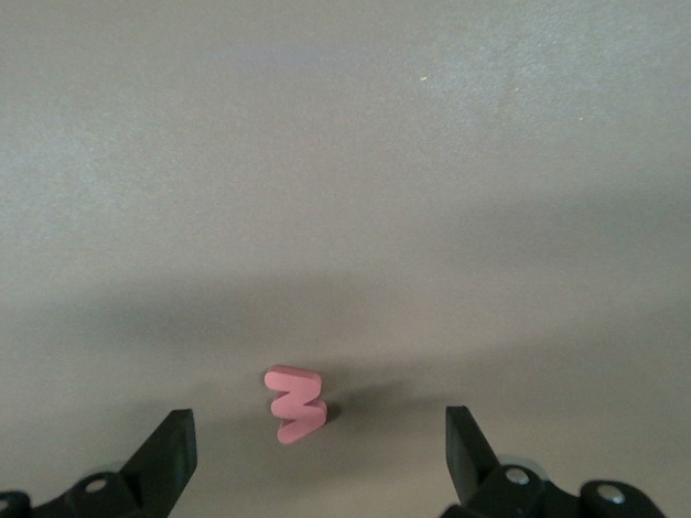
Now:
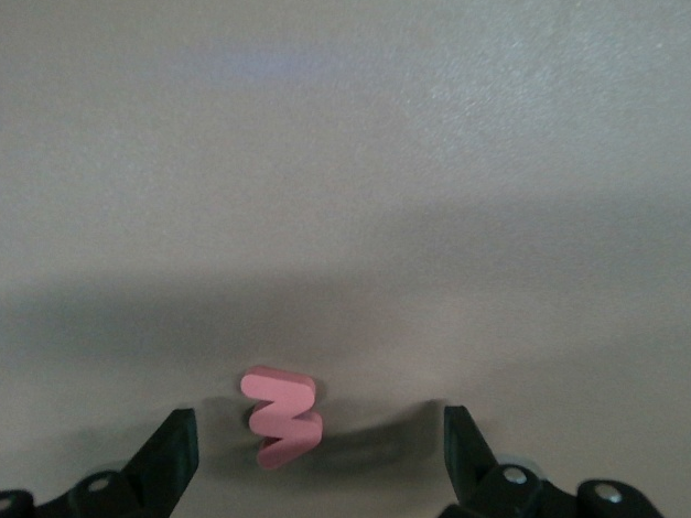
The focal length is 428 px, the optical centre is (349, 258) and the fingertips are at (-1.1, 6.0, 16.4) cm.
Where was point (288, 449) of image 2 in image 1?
[301, 427]
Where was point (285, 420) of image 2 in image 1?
[298, 406]
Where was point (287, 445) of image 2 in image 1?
[300, 425]
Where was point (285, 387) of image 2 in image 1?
[297, 380]
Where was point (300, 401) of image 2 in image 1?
[309, 392]
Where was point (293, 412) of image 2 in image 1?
[304, 400]
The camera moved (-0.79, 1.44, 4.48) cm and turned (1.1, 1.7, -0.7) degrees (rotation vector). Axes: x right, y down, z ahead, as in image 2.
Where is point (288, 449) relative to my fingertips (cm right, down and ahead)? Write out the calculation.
In image 1: (301, 427)
Lens distortion: small
With the camera's turn undone = (301, 427) rotated by (-1.1, -1.7, 0.7) degrees = (286, 437)
Parallax in y = 437 − 449 = -12 px
Pixels from centre = 437 − 258 = 179 px
Depth = (focal length × move down − pixels from centre × move ahead) / parallax = (428 × 1.44 − 179 × 4.48) / (-12) = (616.32 − 801.92) / (-12) = -185.6 / (-12) = 15.5 cm
Right of the camera = (x − centre x) × depth / focal length = (288 − 349) × 15.5 / 428 = -2.2 cm
Down from the camera = (y − centre y) × depth / focal length = (449 − 258) × 15.5 / 428 = 6.9 cm
Offset = (right, down, depth) − fingertips = (-2.2, 6.9, 15.5) − (-1.1, 6.0, 16.4) = (-1.1, 0.9, -0.9) cm
Between the fingers? yes
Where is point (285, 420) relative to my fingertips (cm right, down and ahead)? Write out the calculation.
In image 1: (298, 406)
Lens distortion: small
With the camera's turn undone = (298, 406) rotated by (-1.1, -1.7, 0.7) degrees = (283, 415)
Parallax in y = 415 − 420 = -5 px, too small to triangulate
Estimated depth ≈ 14.7 cm
Right of the camera = (x − centre x) × depth / focal length = (285 − 349) × 14.7 / 428 = -2.2 cm
Down from the camera = (y − centre y) × depth / focal length = (420 − 258) × 14.7 / 428 = 5.6 cm
Offset = (right, down, depth) − fingertips = (-2.2, 5.6, 14.7) − (-1.1, 6.0, 16.4) = (-1.1, -0.4, -1.7) cm
Between the fingers? yes
